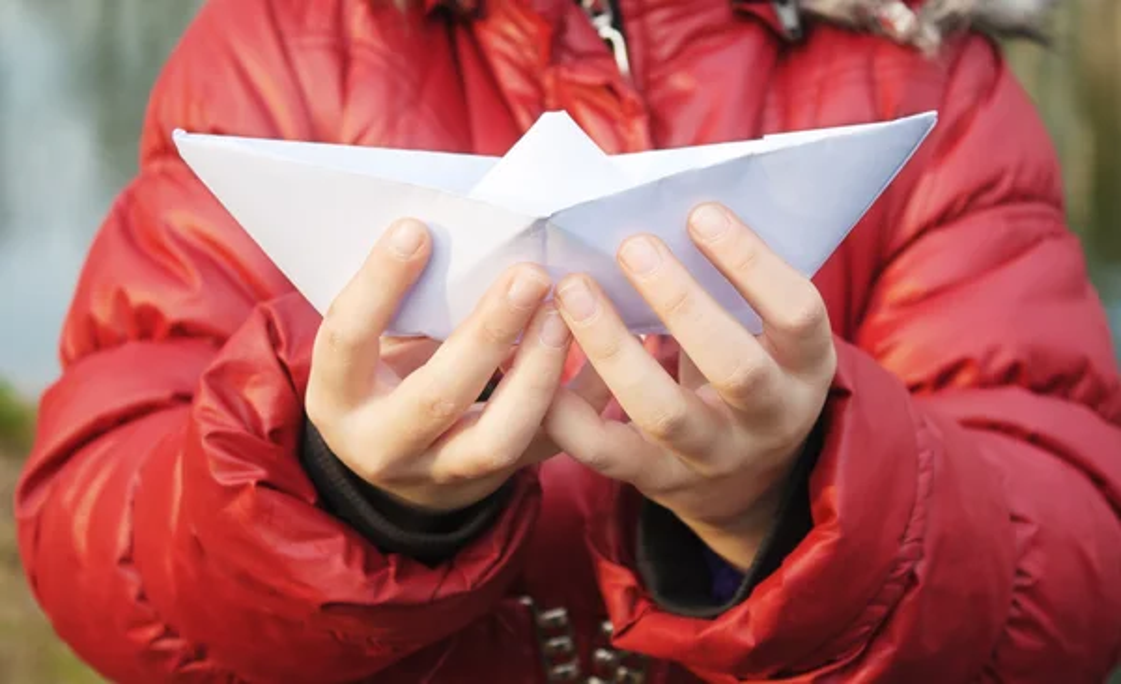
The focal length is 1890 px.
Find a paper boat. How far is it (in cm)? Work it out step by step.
Location: (544, 208)
Edges: (236, 219), (886, 185)
Size in the image = √((886 − 236)² + (219 − 185)²) = 651 px
True size ≈ 18.3 cm
Depth = focal length × true size / size in the image = 1890 × 18.3 / 651 = 53.1 cm
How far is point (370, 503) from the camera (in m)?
0.60
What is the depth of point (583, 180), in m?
0.53
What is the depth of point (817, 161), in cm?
53.1
